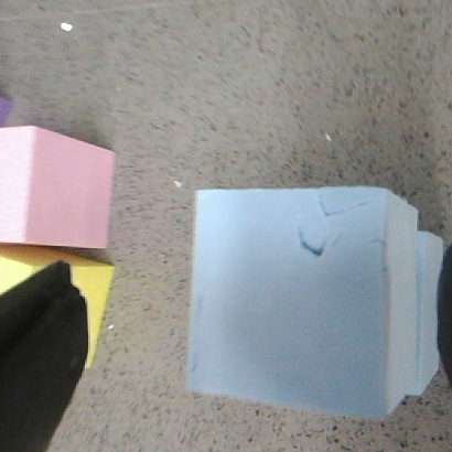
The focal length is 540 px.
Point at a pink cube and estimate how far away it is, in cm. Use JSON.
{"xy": [29, 184], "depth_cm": 27.2}
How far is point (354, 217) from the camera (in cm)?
14.6
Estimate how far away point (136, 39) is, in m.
0.339
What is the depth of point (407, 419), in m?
0.243
